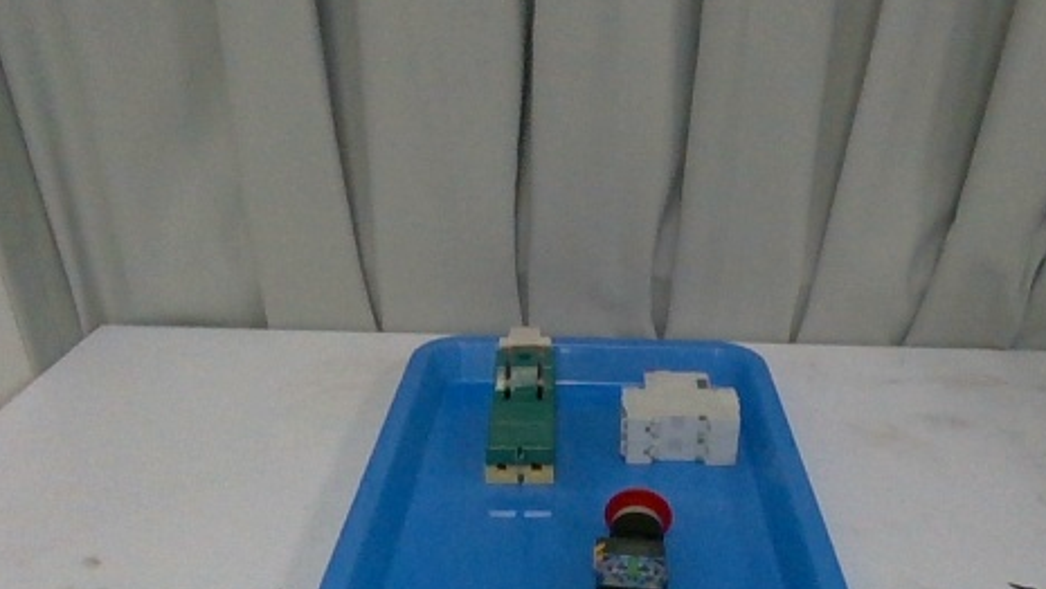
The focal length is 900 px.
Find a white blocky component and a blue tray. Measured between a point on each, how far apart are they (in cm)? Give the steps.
White blocky component: pixel (680, 419), depth ≈ 57.9 cm
Blue tray: pixel (451, 565), depth ≈ 50.6 cm
Difference across the image ≈ 16.0 cm
Depth difference = 57.9 - 50.6 = 7.3 cm
Total distance = sqrt(difference across the image^2 + depth difference^2) = sqrt(16.0^2 + 7.3^2) = 17.6 cm
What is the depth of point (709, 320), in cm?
73.5
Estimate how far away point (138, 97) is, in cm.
65.5
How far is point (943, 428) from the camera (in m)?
0.646
